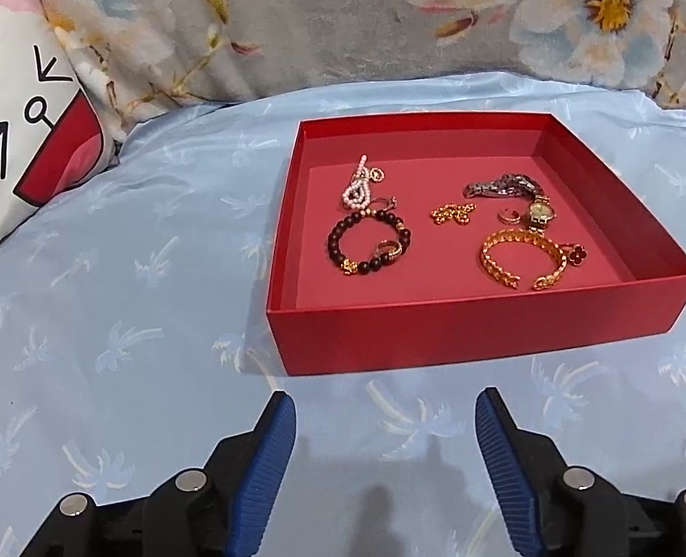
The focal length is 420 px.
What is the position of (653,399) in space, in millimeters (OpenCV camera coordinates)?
(168, 66, 178)

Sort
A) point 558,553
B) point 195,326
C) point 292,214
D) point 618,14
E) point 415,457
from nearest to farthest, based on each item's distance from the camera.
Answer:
point 558,553, point 415,457, point 195,326, point 292,214, point 618,14

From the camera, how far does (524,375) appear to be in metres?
0.205

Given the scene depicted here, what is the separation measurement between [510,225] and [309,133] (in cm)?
19.5

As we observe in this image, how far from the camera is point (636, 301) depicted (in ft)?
0.616

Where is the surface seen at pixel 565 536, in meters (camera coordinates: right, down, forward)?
(0.039, 0.047, 0.058)

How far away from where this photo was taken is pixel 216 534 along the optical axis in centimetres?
6.6

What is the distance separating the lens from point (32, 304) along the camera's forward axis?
284mm

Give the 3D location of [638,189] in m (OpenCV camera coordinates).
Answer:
(0.276, -0.087, 0.322)

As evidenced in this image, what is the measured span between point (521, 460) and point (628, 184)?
0.367m

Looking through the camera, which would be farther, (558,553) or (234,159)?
(234,159)

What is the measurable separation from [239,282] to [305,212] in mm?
84

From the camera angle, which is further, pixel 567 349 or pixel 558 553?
pixel 567 349

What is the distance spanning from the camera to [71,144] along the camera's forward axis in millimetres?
449

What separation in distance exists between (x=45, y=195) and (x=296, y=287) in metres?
0.388

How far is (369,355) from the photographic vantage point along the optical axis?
8.18 inches

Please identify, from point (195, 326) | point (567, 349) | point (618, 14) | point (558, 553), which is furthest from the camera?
point (618, 14)

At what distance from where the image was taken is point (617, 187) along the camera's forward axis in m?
0.258

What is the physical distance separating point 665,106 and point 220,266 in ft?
2.010

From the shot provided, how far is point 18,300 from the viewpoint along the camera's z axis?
29.0 cm

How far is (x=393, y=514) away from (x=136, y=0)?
23.19 inches

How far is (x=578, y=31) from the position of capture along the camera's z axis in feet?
1.293

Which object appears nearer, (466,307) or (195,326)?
(466,307)
